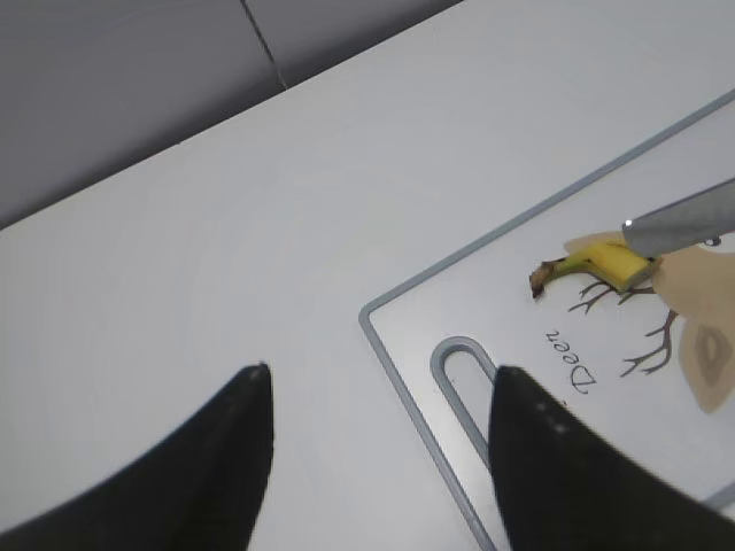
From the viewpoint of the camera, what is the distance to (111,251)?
534 millimetres

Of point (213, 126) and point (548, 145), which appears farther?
point (213, 126)

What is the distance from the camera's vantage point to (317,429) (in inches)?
15.97

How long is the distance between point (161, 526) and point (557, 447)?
0.184 feet

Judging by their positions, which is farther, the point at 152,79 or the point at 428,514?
the point at 152,79

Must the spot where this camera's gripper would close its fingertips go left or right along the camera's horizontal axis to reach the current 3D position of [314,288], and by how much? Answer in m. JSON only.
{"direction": "left", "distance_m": 0.049}

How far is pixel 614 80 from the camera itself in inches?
18.70

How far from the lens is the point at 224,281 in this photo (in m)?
0.48

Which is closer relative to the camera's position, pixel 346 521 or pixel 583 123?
pixel 346 521

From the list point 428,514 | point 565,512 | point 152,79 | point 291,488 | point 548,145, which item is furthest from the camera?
point 152,79

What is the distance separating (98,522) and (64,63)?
528 mm

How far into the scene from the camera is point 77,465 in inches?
17.39

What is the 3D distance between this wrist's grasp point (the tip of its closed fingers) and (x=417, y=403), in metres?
0.28

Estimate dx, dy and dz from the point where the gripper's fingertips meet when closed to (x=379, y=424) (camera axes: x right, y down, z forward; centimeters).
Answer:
(0.4, 8.4, 27.6)

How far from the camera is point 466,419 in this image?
0.38 metres

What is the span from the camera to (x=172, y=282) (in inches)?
19.63

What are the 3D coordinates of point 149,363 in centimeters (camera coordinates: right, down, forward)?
(-18.2, 8.7, 46.7)

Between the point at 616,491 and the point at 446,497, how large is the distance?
1.040 feet

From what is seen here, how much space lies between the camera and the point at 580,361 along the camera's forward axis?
37.8 centimetres

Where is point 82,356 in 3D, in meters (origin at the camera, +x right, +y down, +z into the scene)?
(-0.248, 0.085, 0.488)

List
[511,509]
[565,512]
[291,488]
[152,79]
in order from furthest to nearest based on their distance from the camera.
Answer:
[152,79] > [291,488] > [511,509] > [565,512]

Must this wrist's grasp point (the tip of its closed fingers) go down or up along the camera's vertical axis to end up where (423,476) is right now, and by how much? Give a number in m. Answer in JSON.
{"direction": "down", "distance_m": 0.112}

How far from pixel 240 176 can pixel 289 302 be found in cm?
14.9

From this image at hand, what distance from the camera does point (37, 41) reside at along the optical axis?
1.545 ft

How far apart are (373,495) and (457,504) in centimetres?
5.5

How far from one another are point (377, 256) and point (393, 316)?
5.7 cm

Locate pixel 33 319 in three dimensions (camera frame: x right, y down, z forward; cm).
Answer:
(-30.8, 5.7, 52.1)
